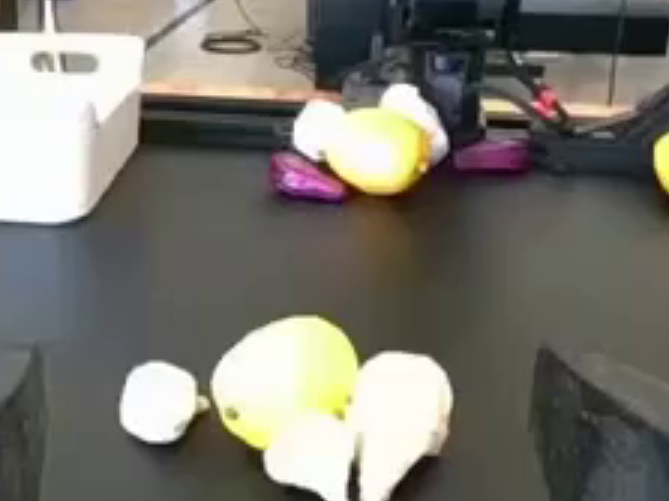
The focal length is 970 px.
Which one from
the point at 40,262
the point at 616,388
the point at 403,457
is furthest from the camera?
the point at 40,262

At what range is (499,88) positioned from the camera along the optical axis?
0.79 meters

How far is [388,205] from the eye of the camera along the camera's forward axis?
662mm

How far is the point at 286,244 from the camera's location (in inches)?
23.50

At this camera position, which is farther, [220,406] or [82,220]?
[82,220]

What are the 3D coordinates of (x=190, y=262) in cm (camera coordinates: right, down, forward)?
(-8.5, 0.7, 56.4)

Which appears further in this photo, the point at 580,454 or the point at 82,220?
the point at 82,220

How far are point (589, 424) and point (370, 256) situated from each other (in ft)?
1.59

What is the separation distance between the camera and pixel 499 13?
28.07 inches

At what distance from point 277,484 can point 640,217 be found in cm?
36.7

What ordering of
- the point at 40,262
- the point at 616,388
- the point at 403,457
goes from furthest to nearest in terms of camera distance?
the point at 40,262, the point at 403,457, the point at 616,388

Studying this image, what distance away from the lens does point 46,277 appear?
53.8 cm

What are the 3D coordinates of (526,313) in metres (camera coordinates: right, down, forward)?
(0.098, 0.032, 0.529)

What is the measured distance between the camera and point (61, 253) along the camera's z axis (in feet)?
1.87

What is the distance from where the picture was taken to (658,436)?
8.7 centimetres

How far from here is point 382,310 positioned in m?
0.52

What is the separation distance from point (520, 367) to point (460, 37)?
32.8 centimetres

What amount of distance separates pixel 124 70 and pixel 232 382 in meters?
0.39

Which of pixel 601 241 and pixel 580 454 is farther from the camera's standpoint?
pixel 601 241

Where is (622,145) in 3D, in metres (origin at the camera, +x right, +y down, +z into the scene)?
(0.206, -0.078, 0.738)

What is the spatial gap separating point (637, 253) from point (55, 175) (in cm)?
35.5

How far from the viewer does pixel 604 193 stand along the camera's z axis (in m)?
0.69

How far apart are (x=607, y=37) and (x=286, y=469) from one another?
2.986 feet
